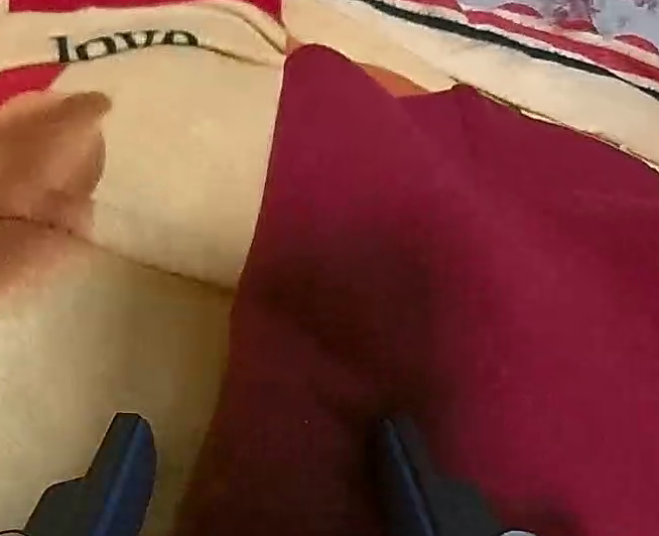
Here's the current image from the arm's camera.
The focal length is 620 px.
line length the surface at (x=268, y=25) to the surface at (x=83, y=212) (cm): 13.2
line length the surface at (x=323, y=255) to the surface at (x=45, y=190) (cm): 7.2
line length the surface at (x=403, y=81) to the surface at (x=308, y=290) (cm): 15.0
the surface at (x=268, y=25) depth (cm): 23.8
distance camera to the surface at (x=658, y=359) (cm): 13.5
closer: the surface at (x=403, y=81) or the surface at (x=83, y=212): surface at (x=83, y=212)
